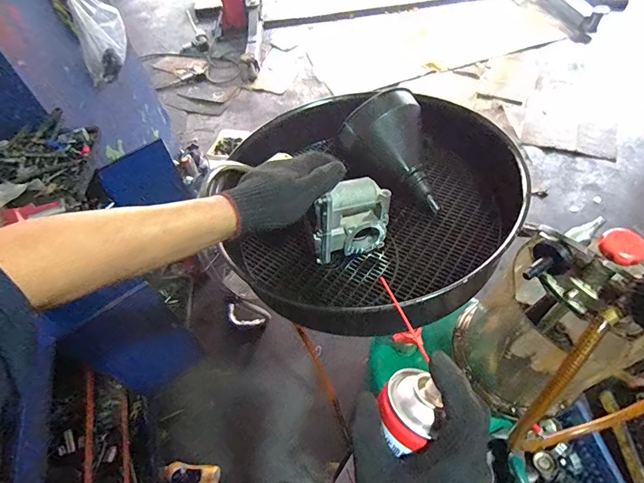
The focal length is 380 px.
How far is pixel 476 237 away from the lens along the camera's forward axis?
0.535m

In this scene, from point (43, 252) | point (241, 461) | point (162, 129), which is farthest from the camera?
point (162, 129)

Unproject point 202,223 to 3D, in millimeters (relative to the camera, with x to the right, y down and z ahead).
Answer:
(-126, -19, 400)

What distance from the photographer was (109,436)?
1233mm

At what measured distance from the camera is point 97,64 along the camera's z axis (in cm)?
166.0

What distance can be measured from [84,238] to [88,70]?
5.598ft

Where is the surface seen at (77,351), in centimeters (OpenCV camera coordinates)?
(-67.8, 30.4, 104.9)

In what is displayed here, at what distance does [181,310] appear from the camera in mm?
1889

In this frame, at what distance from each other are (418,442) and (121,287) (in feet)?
3.273

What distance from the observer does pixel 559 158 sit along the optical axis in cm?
234.2

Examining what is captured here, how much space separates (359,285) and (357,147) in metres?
0.206

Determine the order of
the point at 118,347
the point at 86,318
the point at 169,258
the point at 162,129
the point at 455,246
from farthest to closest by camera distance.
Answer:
the point at 162,129
the point at 118,347
the point at 86,318
the point at 455,246
the point at 169,258

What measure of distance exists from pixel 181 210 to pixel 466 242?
1.238 feet

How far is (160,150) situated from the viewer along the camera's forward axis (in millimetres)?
1521

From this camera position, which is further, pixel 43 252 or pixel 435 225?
pixel 435 225

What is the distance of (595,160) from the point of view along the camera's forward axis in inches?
91.49

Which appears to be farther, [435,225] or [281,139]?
[281,139]

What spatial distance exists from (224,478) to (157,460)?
259mm

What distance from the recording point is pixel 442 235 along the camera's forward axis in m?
0.550

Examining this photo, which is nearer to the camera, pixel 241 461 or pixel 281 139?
pixel 281 139

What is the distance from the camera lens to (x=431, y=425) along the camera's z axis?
0.283 m

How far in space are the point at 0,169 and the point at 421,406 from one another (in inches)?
58.25

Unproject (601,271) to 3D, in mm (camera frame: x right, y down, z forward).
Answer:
(356, 38, 483)
